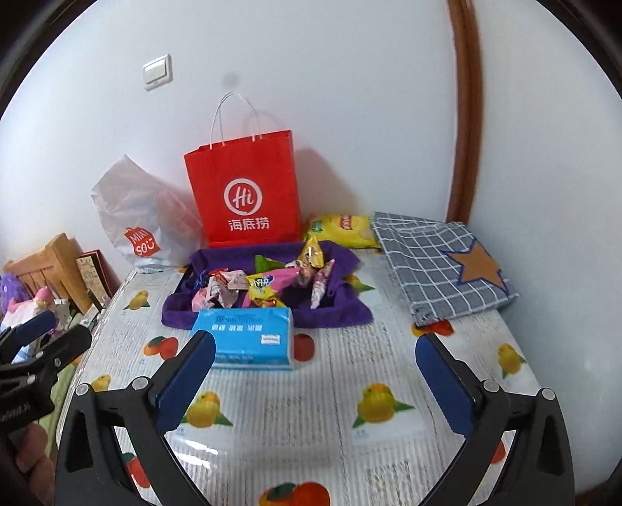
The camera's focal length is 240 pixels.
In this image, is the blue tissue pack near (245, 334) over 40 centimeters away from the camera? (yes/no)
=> No.
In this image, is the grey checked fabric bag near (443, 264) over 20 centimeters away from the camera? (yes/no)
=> Yes.
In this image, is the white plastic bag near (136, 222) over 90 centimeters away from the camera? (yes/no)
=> No.
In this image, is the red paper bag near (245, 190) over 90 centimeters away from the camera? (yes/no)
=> No.
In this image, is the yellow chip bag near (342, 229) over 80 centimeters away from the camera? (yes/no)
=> No.
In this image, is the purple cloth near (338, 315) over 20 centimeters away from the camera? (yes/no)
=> Yes.
